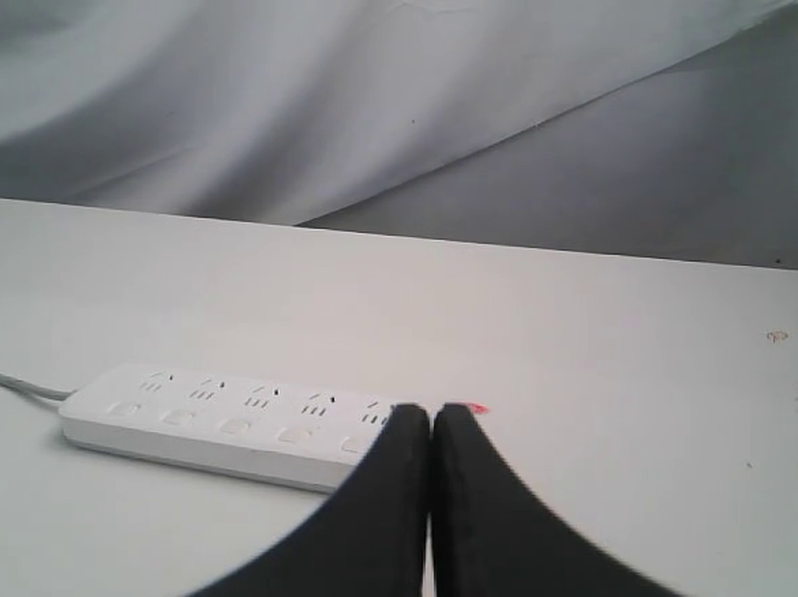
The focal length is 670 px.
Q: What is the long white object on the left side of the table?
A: A power strip
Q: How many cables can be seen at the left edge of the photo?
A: One
Q: Looking at this frame, should the TCP go left to align with the power strip at (217,424)? (Y/N)
A: Y
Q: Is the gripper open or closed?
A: Closed, or very nearly closed
